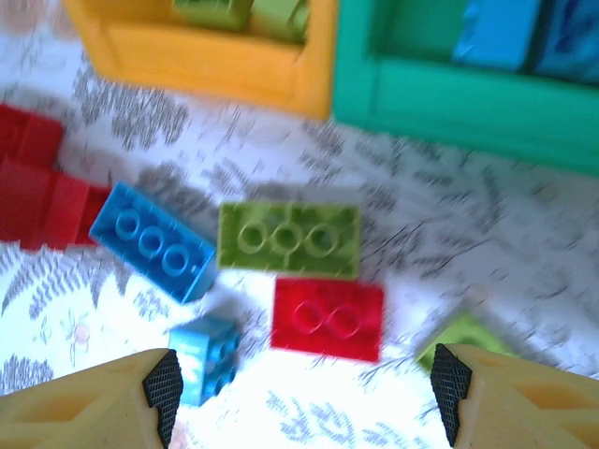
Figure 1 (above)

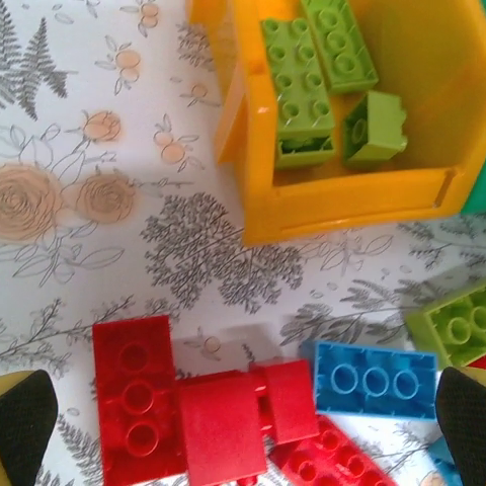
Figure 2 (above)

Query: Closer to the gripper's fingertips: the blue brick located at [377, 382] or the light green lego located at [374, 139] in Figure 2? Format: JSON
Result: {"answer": "blue brick"}
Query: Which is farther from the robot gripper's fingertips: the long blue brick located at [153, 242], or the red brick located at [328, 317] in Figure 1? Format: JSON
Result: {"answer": "long blue brick"}
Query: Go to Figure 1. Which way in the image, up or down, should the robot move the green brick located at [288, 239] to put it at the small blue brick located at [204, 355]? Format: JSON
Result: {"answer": "down"}
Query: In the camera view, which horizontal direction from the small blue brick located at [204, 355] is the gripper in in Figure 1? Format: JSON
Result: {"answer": "right"}
